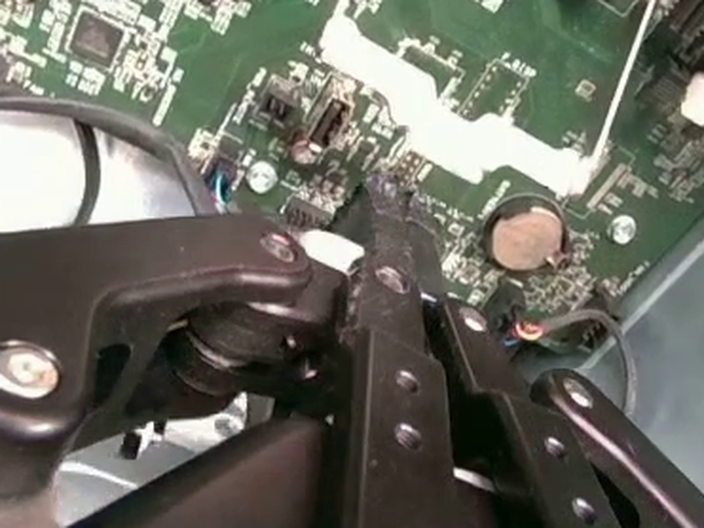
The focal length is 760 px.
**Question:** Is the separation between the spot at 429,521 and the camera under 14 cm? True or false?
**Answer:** true

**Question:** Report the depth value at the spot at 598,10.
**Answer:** approximately 18.0 cm

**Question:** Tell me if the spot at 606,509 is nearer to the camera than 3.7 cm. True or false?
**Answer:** false

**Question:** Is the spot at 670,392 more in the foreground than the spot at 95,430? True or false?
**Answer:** false

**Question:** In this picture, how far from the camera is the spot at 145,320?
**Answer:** approximately 9.1 cm

